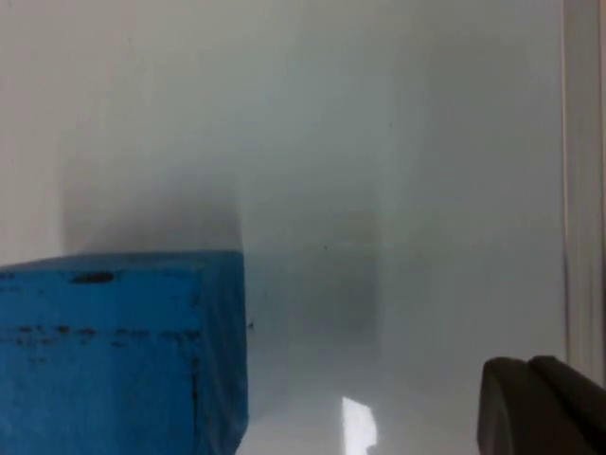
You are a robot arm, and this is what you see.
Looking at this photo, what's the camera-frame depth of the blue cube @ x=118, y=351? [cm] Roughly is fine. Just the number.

12

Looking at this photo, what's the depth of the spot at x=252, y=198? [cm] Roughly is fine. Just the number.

16

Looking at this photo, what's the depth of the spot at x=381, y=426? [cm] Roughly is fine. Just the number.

16

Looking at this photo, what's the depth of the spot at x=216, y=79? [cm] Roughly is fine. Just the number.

16

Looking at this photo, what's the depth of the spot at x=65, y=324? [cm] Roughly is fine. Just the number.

12

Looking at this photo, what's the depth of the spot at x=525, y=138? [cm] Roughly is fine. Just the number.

16

